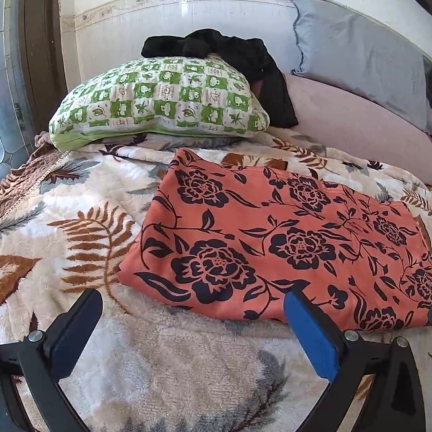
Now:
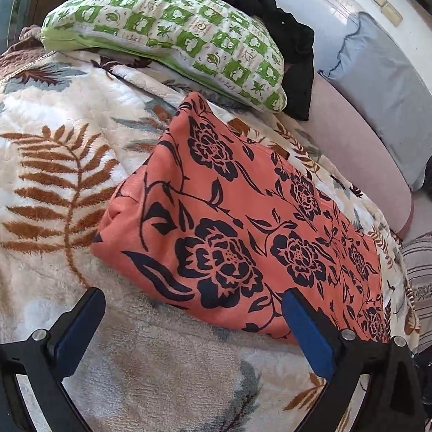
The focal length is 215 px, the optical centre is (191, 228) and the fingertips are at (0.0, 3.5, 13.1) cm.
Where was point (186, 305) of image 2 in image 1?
[188, 304]
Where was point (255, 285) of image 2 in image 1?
[246, 278]
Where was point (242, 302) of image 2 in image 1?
[236, 294]
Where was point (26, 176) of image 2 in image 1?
[72, 247]
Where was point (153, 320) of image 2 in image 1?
[172, 324]
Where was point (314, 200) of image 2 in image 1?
[319, 193]
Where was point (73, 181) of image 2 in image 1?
[106, 243]
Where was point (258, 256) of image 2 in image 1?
[254, 257]
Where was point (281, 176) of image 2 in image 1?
[277, 185]
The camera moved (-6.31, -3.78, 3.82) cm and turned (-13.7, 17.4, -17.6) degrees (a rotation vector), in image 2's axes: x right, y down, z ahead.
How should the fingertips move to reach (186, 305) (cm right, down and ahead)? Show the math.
Match in image 1: (188, 304)
Lens distortion: small
Without the rotation = (188, 304) rotated by (13.7, -17.4, 17.6) degrees = (107, 239)
Parallax in x = 107 - 186 = -79 px
Pixels from centre = 107 - 191 = -84 px
Depth = (focal length * move right - pixels from centre * move ahead) / parallax = (215 * (-6.31) - (-84) * 3.82) / (-79) = (-1356.65 - (-320.88)) / (-79) = -1035.77 / (-79) = 13.1 cm
Right of the camera ≈ -0.4 cm
Down from the camera ≈ 5.0 cm
Offset = (right, down, depth) - fingertips = (-0.4, 5.0, 13.1) - (0.0, 3.5, 13.1) = (-0.4, 1.5, 0.0) cm
Between the fingers? maybe
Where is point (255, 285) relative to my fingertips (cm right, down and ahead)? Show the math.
Match in image 1: (246, 278)
Lens distortion: small
Without the rotation = (246, 278) rotated by (13.7, -17.4, 17.6) degrees = (171, 229)
Parallax in x = 171 - 255 = -84 px
Pixels from centre = 171 - 191 = -20 px
Depth = (focal length * move right - pixels from centre * move ahead) / parallax = (215 * (-6.31) - (-20) * 3.82) / (-84) = (-1356.65 - (-76.4)) / (-84) = -1280.25 / (-84) = 15.2 cm
Right of the camera ≈ 4.8 cm
Down from the camera ≈ 4.3 cm
Offset = (right, down, depth) - fingertips = (4.8, 4.3, 15.2) - (0.0, 3.5, 13.1) = (4.8, 0.8, 2.1) cm
Between the fingers? no
